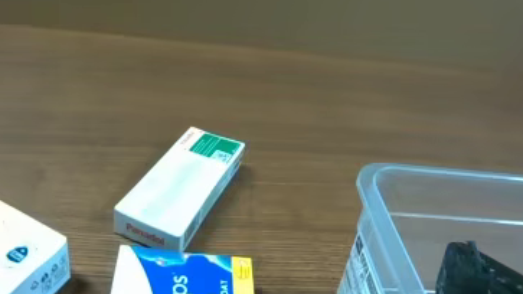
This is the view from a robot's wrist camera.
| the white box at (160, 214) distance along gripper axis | 17.0 cm |
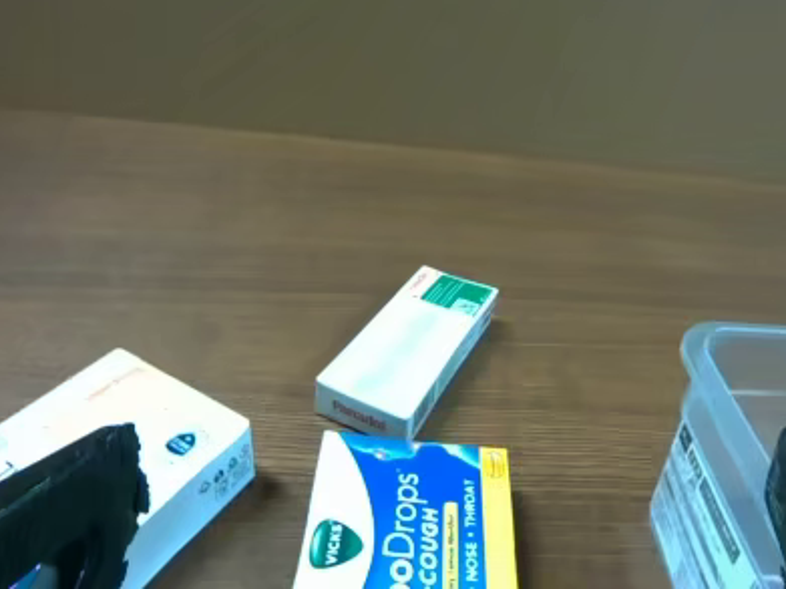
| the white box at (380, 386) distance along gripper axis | 17.1 cm |
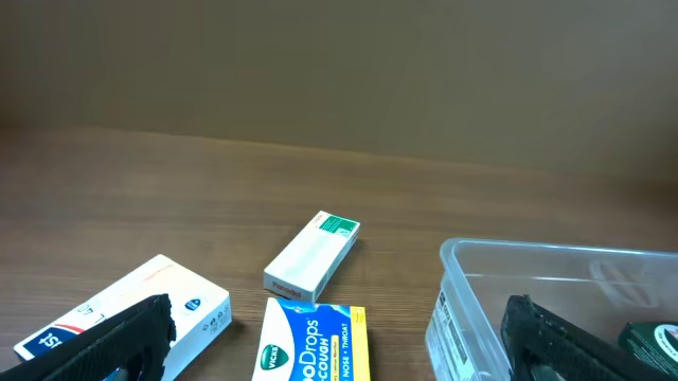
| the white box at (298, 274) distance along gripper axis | 17.1 cm |
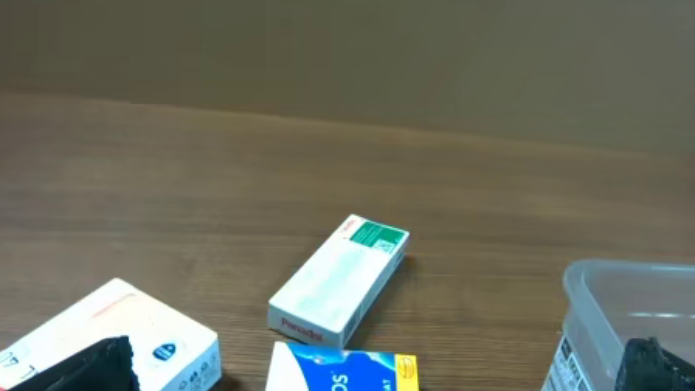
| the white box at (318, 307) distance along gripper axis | 17.1 cm |
